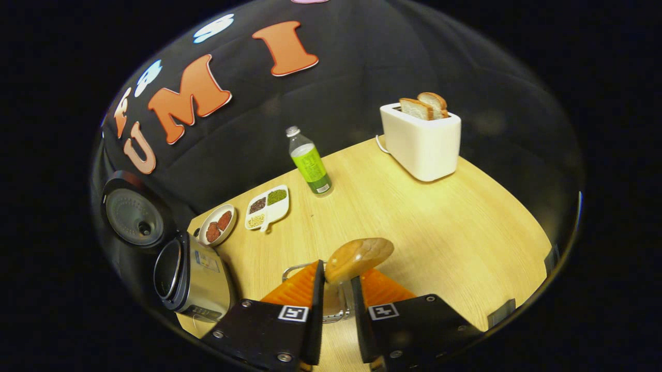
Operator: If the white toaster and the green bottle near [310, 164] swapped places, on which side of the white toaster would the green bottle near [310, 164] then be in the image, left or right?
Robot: Right.
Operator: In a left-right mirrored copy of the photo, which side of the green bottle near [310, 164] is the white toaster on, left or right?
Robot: Left.
